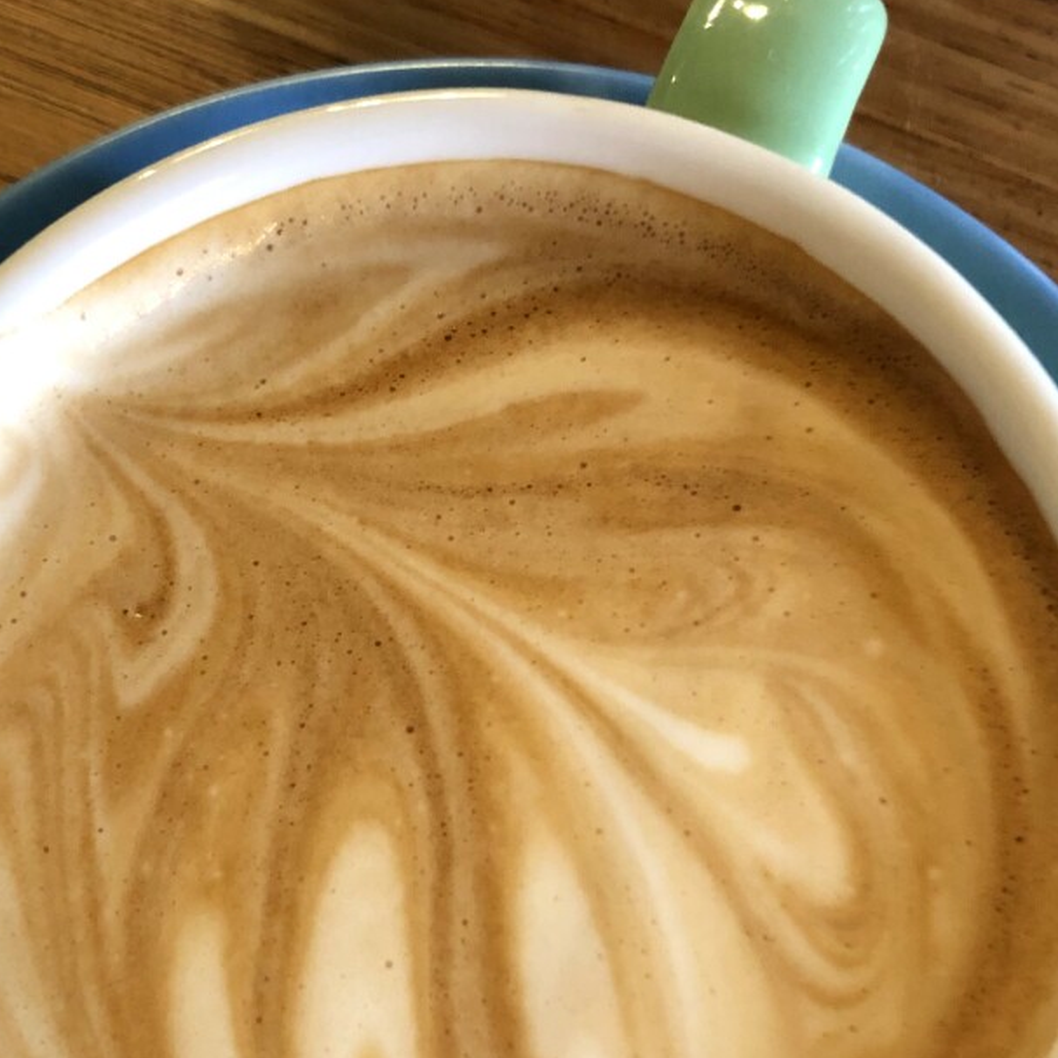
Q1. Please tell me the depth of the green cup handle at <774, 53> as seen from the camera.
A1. around 192 millimeters

